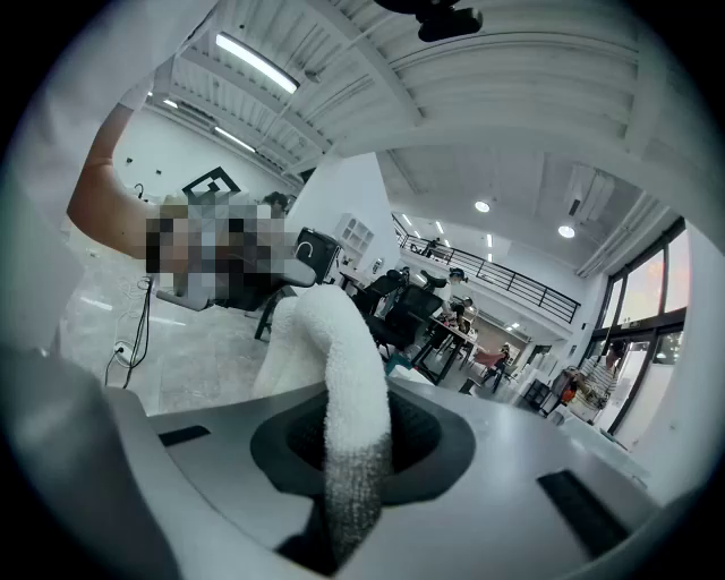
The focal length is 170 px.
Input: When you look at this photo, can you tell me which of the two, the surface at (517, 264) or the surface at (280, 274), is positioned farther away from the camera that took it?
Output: The surface at (517, 264).
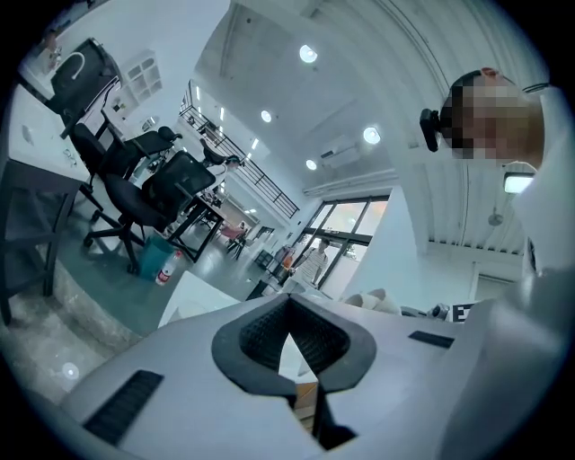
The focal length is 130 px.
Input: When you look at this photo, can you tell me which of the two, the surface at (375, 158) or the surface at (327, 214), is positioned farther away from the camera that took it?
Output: The surface at (327, 214).
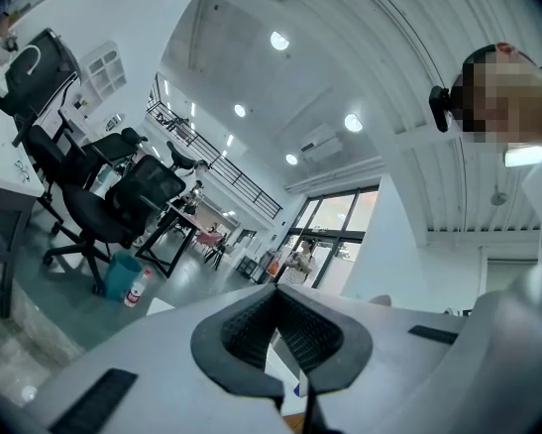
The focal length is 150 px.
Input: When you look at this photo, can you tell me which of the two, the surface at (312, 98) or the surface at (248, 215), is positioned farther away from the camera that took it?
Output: The surface at (248, 215).
